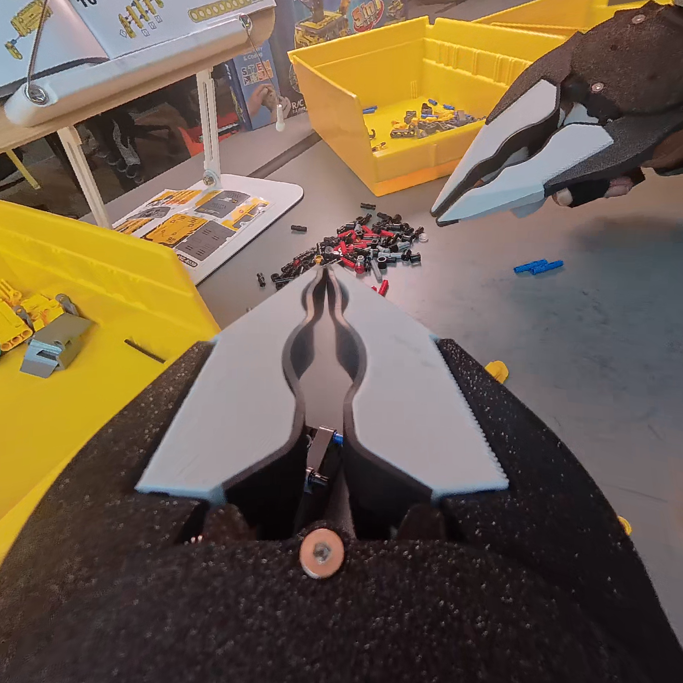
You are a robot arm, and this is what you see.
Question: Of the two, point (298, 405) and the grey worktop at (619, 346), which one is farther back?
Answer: The grey worktop at (619, 346) lies farther out.

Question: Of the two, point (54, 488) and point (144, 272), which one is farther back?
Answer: Point (144, 272) lies farther out.

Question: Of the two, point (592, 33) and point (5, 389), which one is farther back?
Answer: Point (5, 389) lies farther out.

